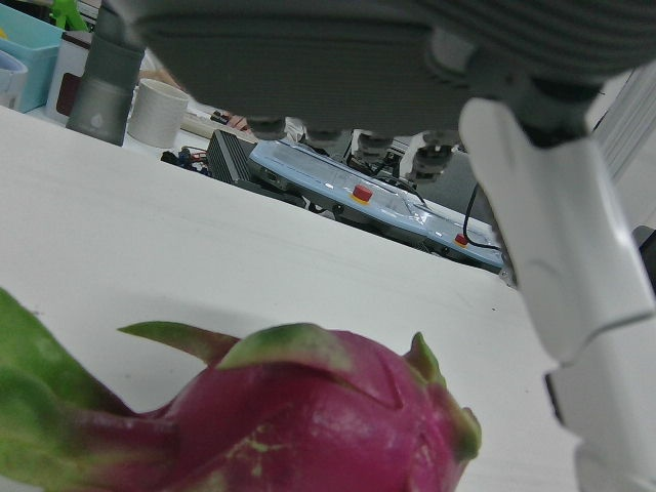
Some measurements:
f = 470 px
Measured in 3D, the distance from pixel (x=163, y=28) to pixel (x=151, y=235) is 14 inches.
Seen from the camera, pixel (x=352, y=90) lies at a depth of 3 inches.
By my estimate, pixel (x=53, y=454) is 5 inches from the camera.
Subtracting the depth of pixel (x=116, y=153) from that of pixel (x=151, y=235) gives -4 inches.
